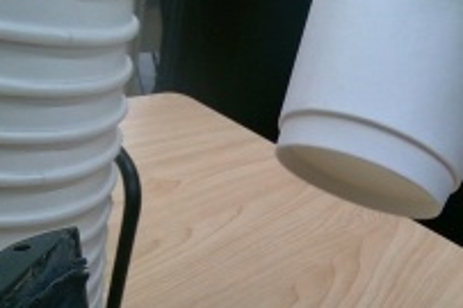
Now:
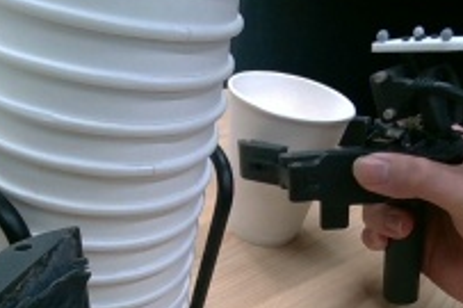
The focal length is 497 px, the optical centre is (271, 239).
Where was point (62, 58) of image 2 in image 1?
out of view
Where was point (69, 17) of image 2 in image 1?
out of view
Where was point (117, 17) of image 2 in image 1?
out of view
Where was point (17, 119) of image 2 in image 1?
out of view
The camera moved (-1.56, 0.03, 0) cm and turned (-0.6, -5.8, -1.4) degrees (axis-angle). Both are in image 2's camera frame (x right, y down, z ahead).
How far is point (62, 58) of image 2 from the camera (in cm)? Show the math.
In image 1: out of view, so can't triangulate
Depth by eye ≈ 12.9 cm
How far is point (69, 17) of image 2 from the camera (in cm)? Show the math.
In image 1: out of view, so can't triangulate
Depth by eye ≈ 12.2 cm
